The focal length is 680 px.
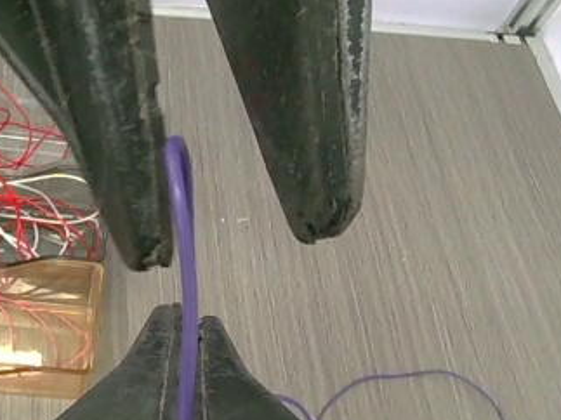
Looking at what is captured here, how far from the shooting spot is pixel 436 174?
0.671 meters

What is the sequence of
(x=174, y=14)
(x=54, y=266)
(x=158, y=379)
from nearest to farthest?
(x=158, y=379) < (x=54, y=266) < (x=174, y=14)

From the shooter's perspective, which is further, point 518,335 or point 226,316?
point 518,335

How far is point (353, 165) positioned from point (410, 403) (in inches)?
18.26

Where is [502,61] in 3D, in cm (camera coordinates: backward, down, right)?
(-79.2, -16.3, 24.3)

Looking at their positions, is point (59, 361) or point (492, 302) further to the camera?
point (492, 302)

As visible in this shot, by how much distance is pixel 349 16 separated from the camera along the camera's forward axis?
10.0 centimetres

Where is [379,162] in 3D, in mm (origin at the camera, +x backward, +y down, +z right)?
(-661, -44, 92)

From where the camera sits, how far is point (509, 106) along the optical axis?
0.753 metres

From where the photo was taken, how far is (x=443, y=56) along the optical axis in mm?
770

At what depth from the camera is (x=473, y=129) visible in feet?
2.360

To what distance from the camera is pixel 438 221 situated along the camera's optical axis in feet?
2.102

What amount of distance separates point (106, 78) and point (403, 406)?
19.15 inches

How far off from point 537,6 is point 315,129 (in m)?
0.823

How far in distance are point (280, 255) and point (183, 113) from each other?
167mm

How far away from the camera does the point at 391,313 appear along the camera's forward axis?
0.573 metres

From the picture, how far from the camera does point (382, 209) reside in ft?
2.070

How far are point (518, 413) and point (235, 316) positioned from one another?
237 mm

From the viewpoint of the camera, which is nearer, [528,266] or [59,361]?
[59,361]

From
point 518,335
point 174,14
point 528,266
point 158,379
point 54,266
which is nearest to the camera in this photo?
point 158,379

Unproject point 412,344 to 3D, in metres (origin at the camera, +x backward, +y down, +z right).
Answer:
(-0.561, 0.109, 0.106)

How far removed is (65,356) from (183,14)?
0.391m

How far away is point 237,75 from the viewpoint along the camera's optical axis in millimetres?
126
